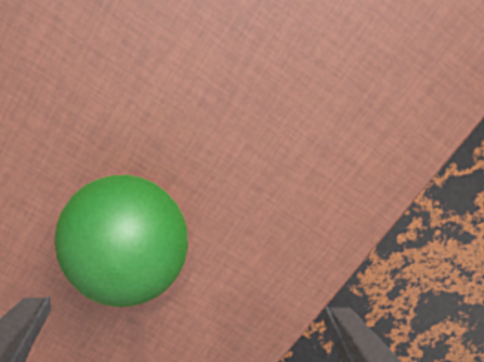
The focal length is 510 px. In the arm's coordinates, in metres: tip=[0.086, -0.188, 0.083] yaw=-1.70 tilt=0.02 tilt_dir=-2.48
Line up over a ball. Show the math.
Ball: pixel (121, 241)
Going straight down, the gripper lands at: (187, 171)
Gap right in the picture ~ -0.028 m
Gap up in the picture ~ -0.015 m
Picture right, in the arm's axes = (cos(yaw), sin(yaw)) = (cos(-1.70), sin(-1.70)) = (-0.129, -0.992)
Picture up, in the arm's axes = (-sin(yaw), cos(yaw)) = (0.992, -0.129)
Move = gap right * picture right + gap up * picture up = -0.028 * (-0.129, -0.992) + (-0.015) * (0.992, -0.129) = (-0.011, 0.030) m
Goal = tip + move = (0.086, -0.188) + (-0.011, 0.030) = (0.075, -0.158) m
Length of the move = sqrt((-0.011)**2 + 0.030**2) = 0.032 m
Lined up to begin with (within 0.02 m)? 0.032 >= 0.02, so no
